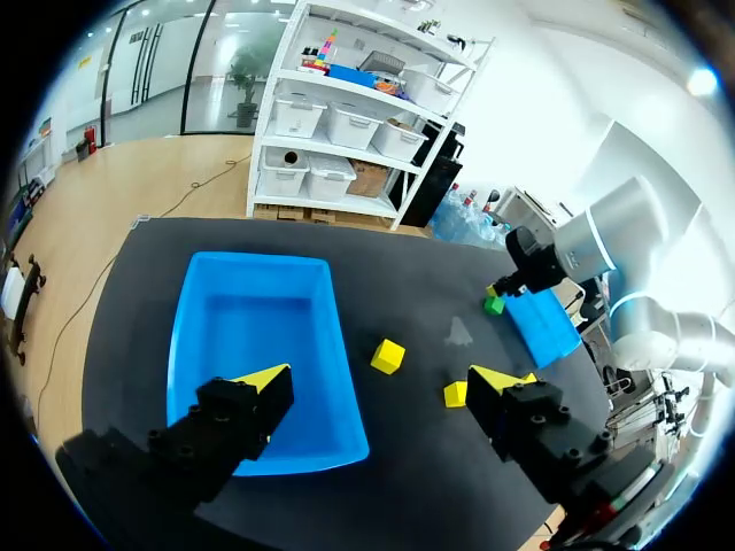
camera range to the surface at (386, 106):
1497mm
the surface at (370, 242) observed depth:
471mm
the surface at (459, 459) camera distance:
247mm
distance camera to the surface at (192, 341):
196mm
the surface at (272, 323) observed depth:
283mm
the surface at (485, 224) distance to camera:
1732mm
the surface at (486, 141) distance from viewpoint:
2009mm
